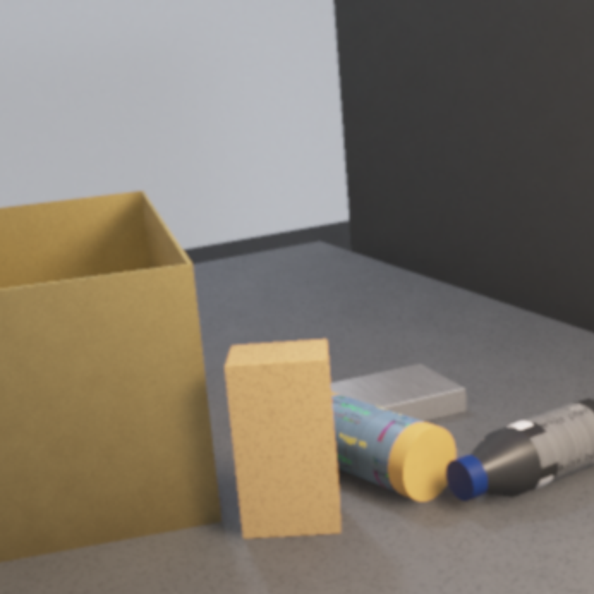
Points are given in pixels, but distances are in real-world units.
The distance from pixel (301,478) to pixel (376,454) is 0.072 metres.
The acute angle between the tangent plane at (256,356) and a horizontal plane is 1°.
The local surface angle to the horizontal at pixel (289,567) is 0°.
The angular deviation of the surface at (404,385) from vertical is 90°.
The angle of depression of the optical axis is 15°.
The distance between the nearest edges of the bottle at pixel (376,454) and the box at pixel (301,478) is 0.023 metres.
